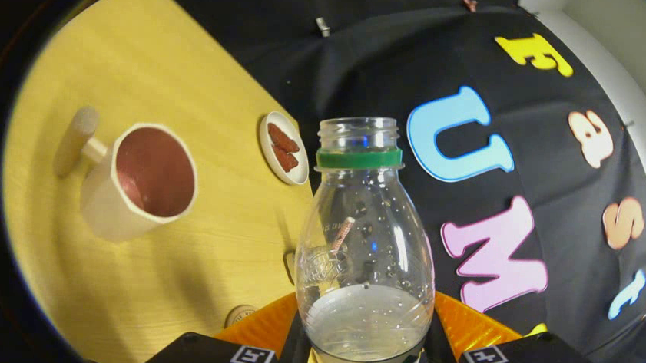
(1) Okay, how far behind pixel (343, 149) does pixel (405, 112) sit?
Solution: 65.2cm
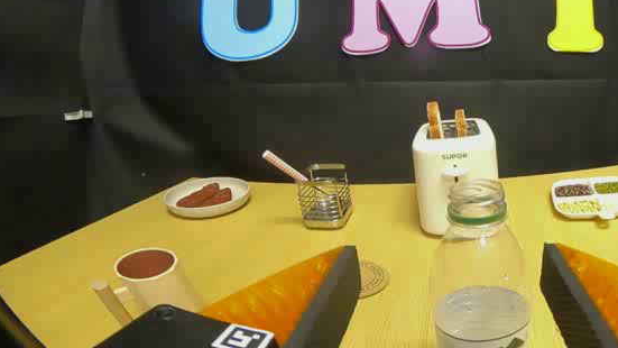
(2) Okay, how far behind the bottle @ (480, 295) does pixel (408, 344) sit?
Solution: 14.9cm
